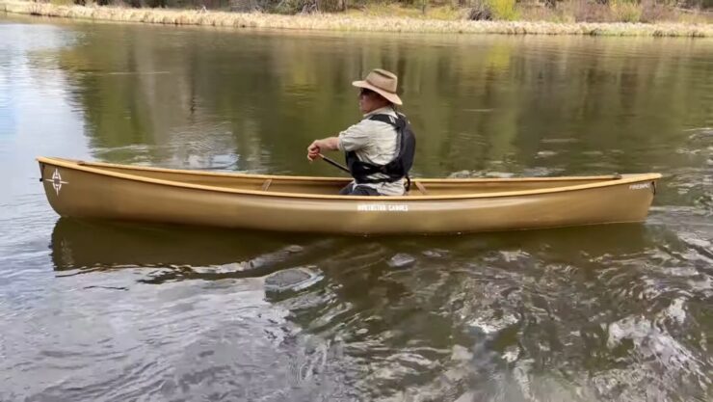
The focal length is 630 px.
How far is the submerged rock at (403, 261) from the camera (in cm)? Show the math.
Edges: (387, 261), (415, 260)
Real size ≈ 23.3 cm
Apparent size = √((415 - 387)² + (261 - 260)²) = 28 px
Distance = focal length × real size / apparent size = 630 × 23.3 / 28 = 524.2 cm
